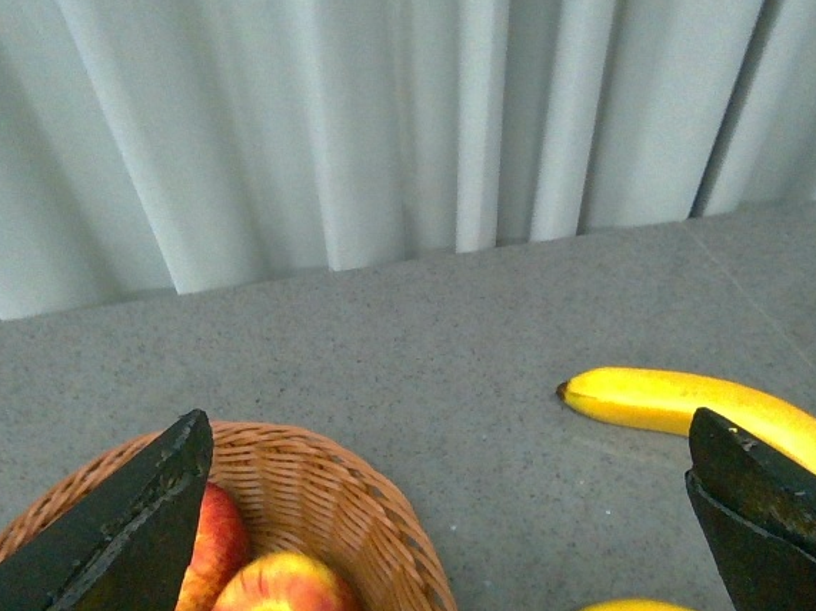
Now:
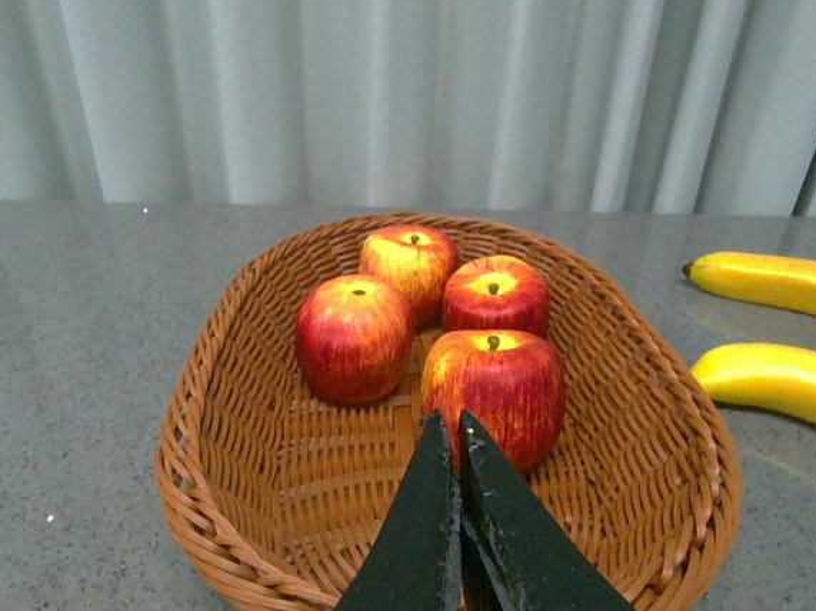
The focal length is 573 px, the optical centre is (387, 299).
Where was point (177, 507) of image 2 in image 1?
out of view
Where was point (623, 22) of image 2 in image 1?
[459, 25]
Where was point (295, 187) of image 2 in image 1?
[80, 278]
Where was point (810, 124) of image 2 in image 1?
[705, 119]
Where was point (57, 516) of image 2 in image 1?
out of view
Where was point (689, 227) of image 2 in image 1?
[571, 266]
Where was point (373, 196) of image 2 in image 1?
[181, 281]
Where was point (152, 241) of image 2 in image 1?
out of view
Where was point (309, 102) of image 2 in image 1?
[60, 175]
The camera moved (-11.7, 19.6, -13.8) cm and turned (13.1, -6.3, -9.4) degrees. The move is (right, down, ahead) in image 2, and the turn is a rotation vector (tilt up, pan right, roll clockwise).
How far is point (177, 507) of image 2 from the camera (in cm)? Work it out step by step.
Same point in image 1: out of view, so can't triangulate
Depth by eye ≈ 19.5 cm
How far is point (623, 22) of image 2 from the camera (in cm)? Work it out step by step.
Same point in image 1: (459, 25)
Lens distortion: small
Corrected for the turn = (459, 25) rotated by (-13.1, 6.3, 9.4) degrees = (548, 187)
Disparity in y = 187 − 22 = 165 px
Pixels from centre = 187 − 299 = -112 px
Depth = (focal length × move down − pixels from centre × move ahead) ÷ disparity = (573 × 19.6 − (-112) × (-13.8)) ÷ 165 = (11230.8 − 1545.6) ÷ 165 = 9685.2 ÷ 165 = 58.7 cm
